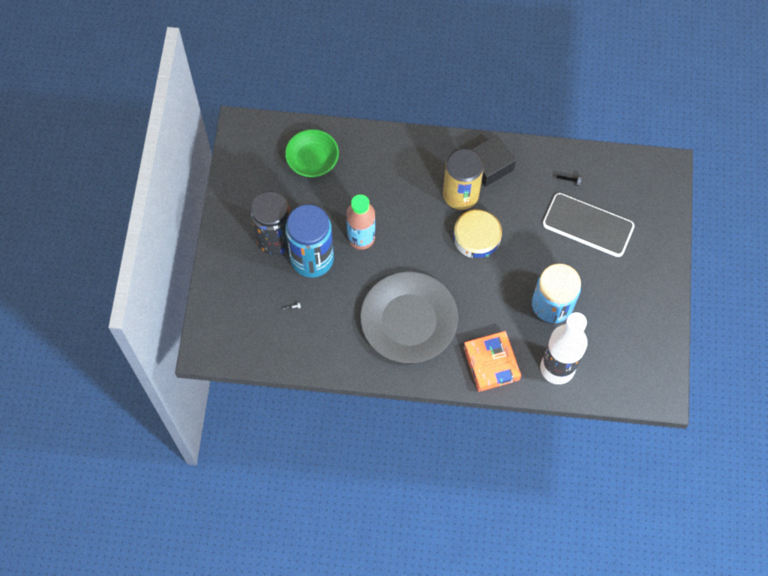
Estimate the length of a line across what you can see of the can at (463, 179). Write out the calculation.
Real size ≈ 6.4 cm
Edge pixels: (444, 176), (481, 182)
Size in pixels = sqrt((481 - 444)^2 + (182 - 176)^2) = 37 px
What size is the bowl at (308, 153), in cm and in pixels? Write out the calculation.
Real size ≈ 9.7 cm
Edge pixels: (286, 153), (338, 153)
Size in pixels = 338 - 286 = 52 px
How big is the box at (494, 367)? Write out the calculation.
Real size ≈ 9.0 cm
Edge pixels: (484, 336), (500, 385)
Size in pixels = sqrt((500 - 484)^2 + (385 - 336)^2) = 52 px
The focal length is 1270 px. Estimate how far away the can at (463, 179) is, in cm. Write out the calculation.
Distance from the camera = focal length * real size / size in pixels = 1270 * 6.4 / 37 = 219.7 cm
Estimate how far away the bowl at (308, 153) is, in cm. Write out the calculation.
Distance from the camera = focal length * real size / size in pixels = 1270 * 9.7 / 52 = 236.9 cm
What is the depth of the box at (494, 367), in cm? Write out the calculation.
Distance from the camera = focal length * real size / size in pixels = 1270 * 9.0 / 52 = 219.8 cm
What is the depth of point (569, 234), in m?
2.301
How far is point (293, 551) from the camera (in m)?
2.741
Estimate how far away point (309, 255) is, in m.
2.178
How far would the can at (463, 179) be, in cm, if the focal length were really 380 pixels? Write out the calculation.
Distance from the camera = focal length * real size / size in pixels = 380 * 6.4 / 37 = 65.7 cm
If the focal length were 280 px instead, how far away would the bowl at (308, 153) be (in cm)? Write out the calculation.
Distance from the camera = focal length * real size / size in pixels = 280 * 9.7 / 52 = 52.2 cm
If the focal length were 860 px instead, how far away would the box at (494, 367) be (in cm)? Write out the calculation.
Distance from the camera = focal length * real size / size in pixels = 860 * 9.0 / 52 = 148.8 cm
